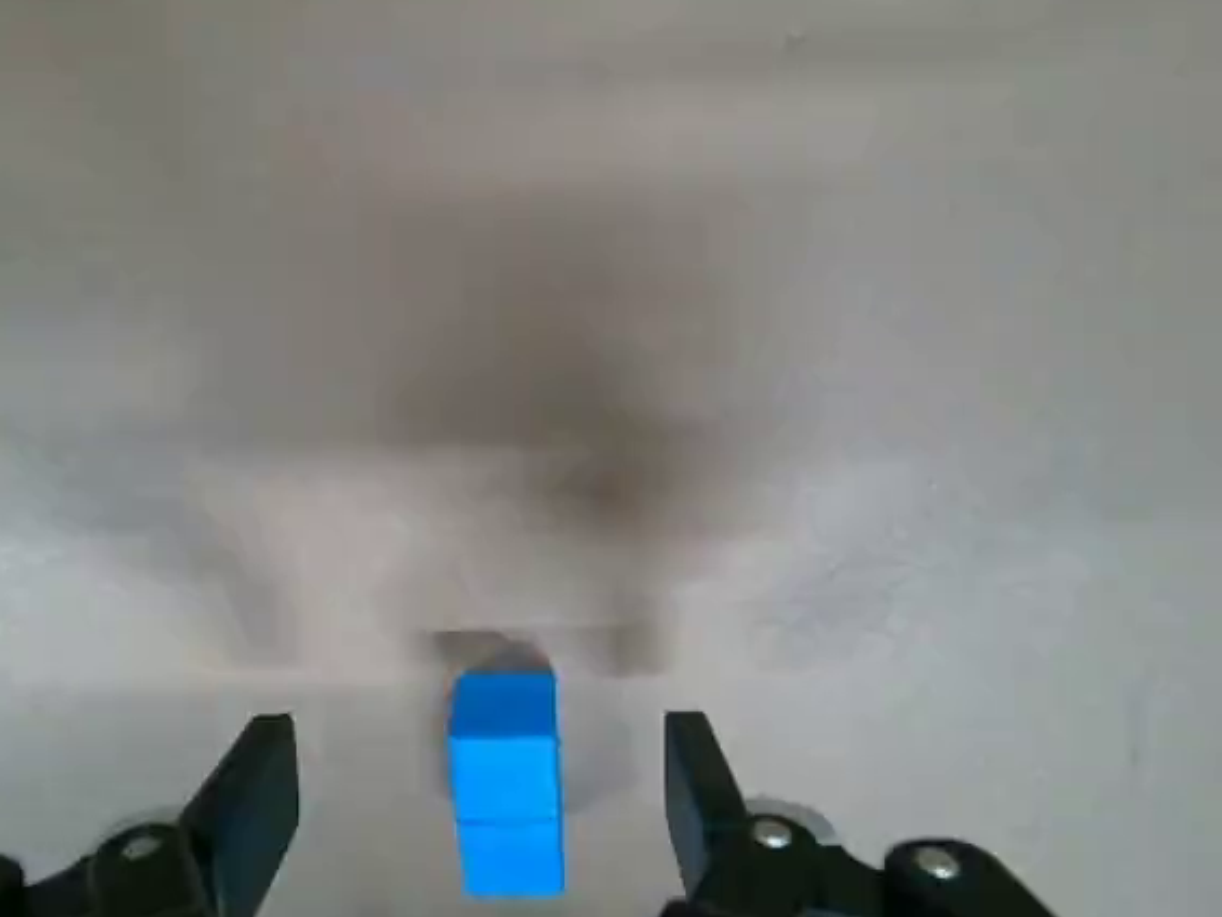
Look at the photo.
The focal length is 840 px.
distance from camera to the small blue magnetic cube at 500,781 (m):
0.15
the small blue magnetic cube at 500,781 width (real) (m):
0.02
